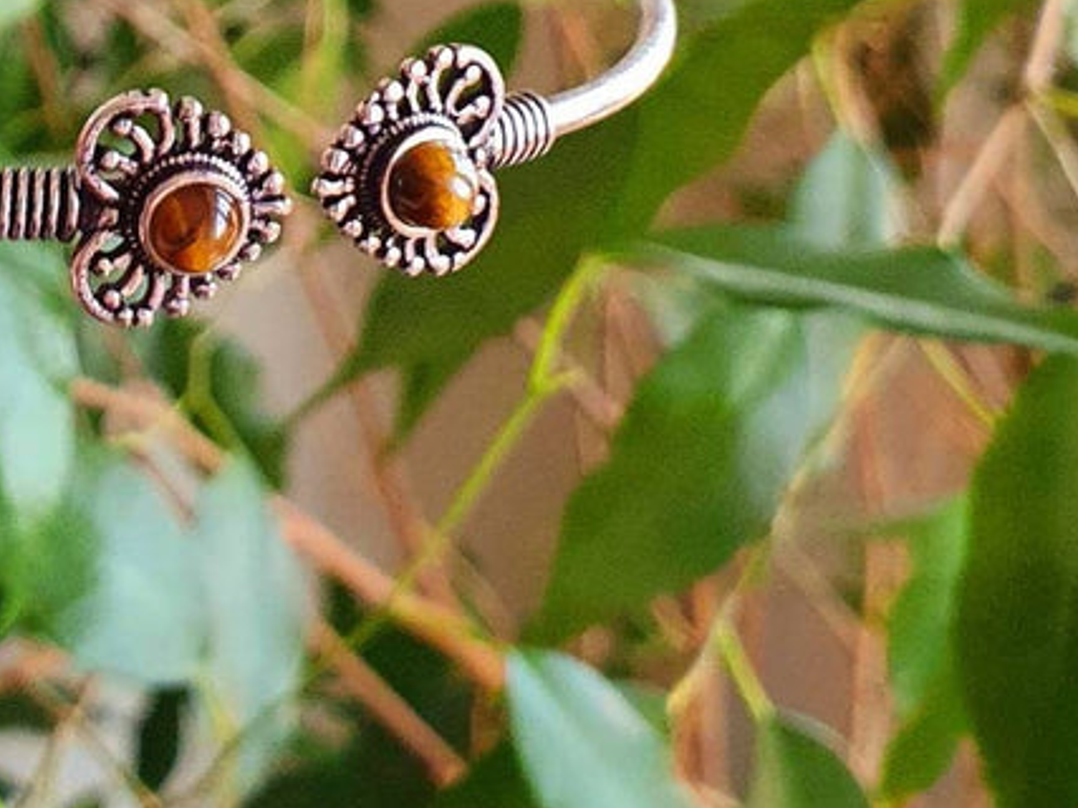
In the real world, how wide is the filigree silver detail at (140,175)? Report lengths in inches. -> 0.5
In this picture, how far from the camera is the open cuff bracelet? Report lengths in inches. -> 6.2
